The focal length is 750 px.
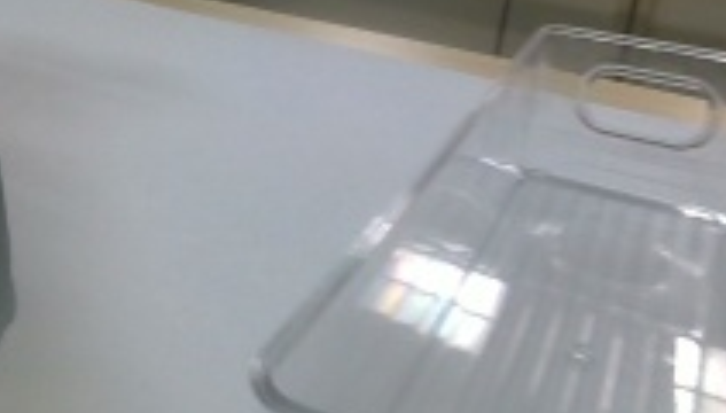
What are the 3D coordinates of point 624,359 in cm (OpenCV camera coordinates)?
(8.5, 4.9, 25.9)

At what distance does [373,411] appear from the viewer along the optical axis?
0.748 feet

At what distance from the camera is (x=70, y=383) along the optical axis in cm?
23.1

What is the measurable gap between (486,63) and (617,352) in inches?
13.12

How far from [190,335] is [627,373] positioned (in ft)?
0.468

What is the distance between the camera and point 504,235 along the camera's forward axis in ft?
1.046

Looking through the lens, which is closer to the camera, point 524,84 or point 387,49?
point 524,84

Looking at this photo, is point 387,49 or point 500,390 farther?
point 387,49

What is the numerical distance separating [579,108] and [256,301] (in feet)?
0.573

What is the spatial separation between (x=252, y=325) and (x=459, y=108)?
0.218 meters

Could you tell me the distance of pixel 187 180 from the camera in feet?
1.120

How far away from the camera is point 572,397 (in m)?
0.242

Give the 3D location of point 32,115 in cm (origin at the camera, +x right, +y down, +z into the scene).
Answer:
(-17.9, -4.9, 39.0)

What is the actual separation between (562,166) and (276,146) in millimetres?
139

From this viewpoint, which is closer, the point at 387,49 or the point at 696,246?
the point at 696,246

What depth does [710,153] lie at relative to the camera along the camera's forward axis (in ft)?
1.090

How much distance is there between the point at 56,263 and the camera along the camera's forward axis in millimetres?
281

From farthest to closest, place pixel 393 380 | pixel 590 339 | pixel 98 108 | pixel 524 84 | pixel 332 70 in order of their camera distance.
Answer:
pixel 332 70 > pixel 98 108 > pixel 524 84 > pixel 590 339 > pixel 393 380

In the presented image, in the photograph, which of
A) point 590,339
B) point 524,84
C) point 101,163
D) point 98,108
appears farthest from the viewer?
point 98,108

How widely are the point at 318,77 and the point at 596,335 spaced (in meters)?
0.252

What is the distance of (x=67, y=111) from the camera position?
1.297 ft

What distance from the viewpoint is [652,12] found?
146.6 centimetres

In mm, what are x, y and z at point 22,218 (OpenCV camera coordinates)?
(-142, 5, 304)
